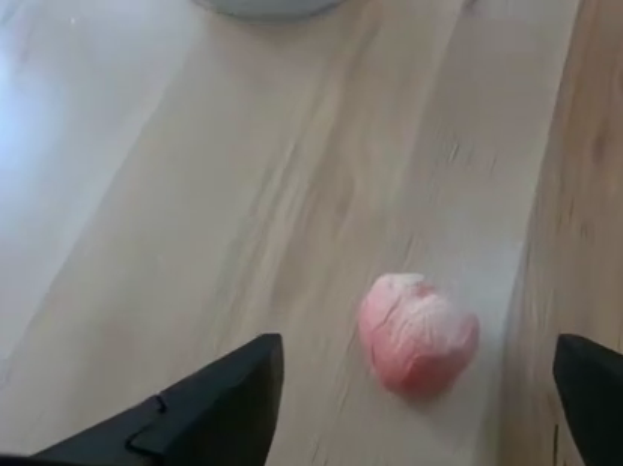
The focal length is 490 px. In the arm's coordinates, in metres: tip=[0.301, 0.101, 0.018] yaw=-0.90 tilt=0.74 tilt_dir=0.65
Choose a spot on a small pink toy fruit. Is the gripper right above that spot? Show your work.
Small pink toy fruit: pixel (416, 334)
Where the gripper would land: (427, 365)
Offset right in the image ~ -0.004 m
Offset up in the image ~ 0.007 m
Image right, in the arm's axes = (cos(yaw), sin(yaw)) = (cos(-0.90), sin(-0.90)) = (0.622, -0.783)
Image up, in the arm's axes = (-sin(yaw), cos(yaw)) = (0.783, 0.622)
Move = offset right * image right + offset up * image up = -0.004 * (0.622, -0.783) + 0.007 * (0.783, 0.622) = (0.003, 0.007) m
New position = tip + move = (0.301, 0.101) + (0.003, 0.007) = (0.304, 0.108) m
Length of the move = sqrt(0.003**2 + 0.007**2) = 0.008 m
Lined up (within 0.02 m)? 0.008 < 0.02, so yes
